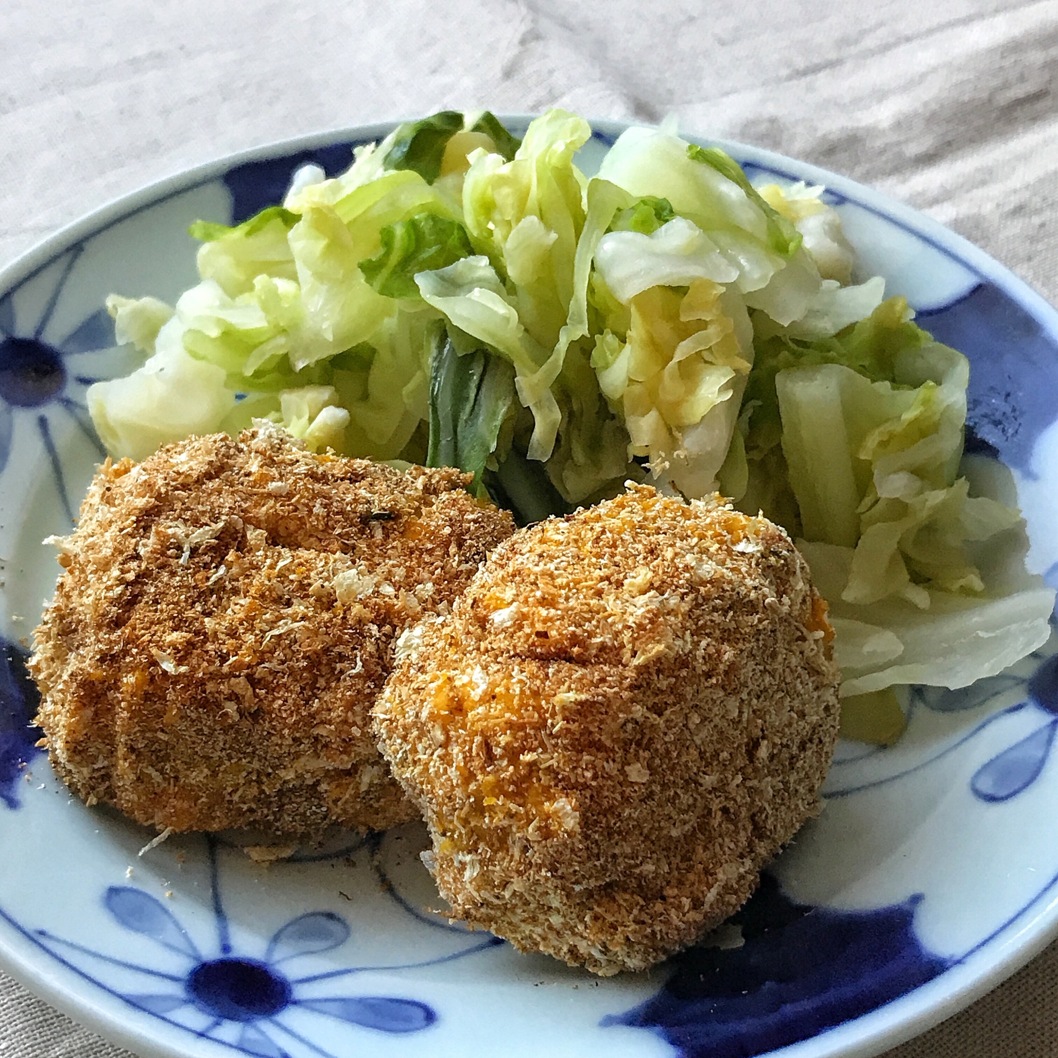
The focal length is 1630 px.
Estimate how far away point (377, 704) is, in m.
0.23
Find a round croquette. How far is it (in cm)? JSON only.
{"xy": [246, 628], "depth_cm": 23.9}
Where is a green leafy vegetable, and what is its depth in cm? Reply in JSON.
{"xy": [466, 408], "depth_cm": 27.5}
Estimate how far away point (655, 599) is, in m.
0.23
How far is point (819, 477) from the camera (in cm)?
27.6
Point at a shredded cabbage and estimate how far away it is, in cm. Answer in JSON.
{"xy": [606, 369], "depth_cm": 27.3}
